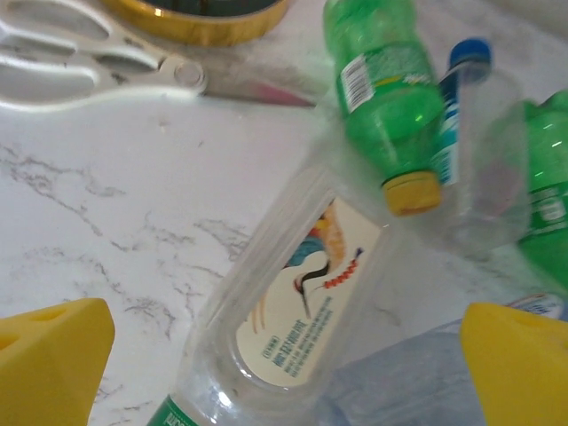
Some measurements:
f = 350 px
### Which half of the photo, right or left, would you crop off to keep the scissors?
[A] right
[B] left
A

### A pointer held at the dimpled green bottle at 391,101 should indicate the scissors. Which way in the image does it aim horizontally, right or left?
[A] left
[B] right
A

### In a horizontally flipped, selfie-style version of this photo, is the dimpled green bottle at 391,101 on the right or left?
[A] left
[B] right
A

